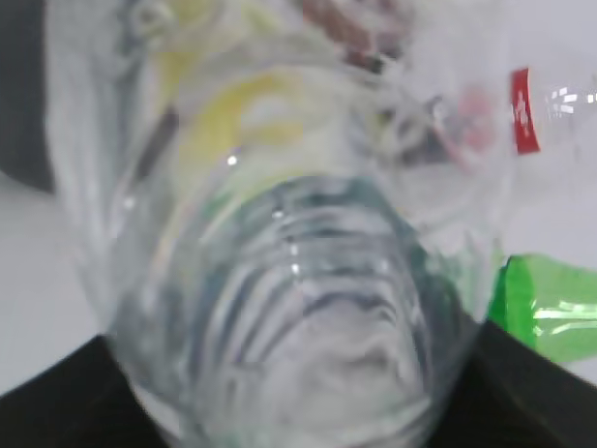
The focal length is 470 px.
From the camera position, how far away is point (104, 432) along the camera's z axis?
0.228 ft

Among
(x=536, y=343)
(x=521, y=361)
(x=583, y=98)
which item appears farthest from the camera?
(x=583, y=98)

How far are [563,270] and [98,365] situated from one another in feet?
0.812

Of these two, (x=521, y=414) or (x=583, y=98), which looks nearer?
(x=521, y=414)

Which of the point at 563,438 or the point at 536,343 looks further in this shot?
the point at 536,343

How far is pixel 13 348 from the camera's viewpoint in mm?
233

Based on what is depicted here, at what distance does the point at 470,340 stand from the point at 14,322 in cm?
22.6

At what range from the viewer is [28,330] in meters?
0.239

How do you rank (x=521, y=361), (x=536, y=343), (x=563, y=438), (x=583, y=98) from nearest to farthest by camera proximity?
(x=563, y=438) < (x=521, y=361) < (x=536, y=343) < (x=583, y=98)

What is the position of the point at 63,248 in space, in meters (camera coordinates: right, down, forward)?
(-0.125, 0.013, 0.256)

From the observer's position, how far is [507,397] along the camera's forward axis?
0.069 meters

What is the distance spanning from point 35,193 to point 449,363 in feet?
0.764

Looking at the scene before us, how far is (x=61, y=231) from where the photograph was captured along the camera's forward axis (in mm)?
256

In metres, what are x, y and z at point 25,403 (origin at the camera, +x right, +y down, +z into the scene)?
(-0.038, 0.025, 0.067)

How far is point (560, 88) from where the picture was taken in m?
0.385

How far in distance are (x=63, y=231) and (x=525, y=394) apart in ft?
0.809

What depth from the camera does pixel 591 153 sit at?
1.273ft

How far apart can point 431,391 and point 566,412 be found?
41mm

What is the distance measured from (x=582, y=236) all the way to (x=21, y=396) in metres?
0.421

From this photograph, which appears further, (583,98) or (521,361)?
(583,98)

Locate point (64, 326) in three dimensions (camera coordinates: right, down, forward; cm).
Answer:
(-12.1, 5.3, 25.1)

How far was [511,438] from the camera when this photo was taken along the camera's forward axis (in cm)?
6.7

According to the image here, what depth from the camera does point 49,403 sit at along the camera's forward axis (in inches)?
2.66
